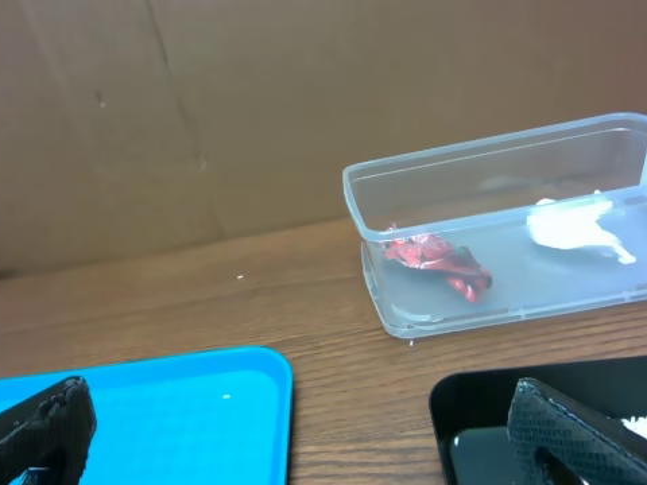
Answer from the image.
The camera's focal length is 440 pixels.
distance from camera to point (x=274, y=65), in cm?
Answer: Looks like 53.5 centimetres.
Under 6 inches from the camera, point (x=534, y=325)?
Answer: no
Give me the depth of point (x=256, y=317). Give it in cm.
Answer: 45.5 centimetres, roughly.
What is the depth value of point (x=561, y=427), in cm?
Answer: That's 7.9 centimetres.
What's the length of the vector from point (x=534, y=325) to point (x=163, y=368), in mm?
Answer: The distance is about 322 millimetres.
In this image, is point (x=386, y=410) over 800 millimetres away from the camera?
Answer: no
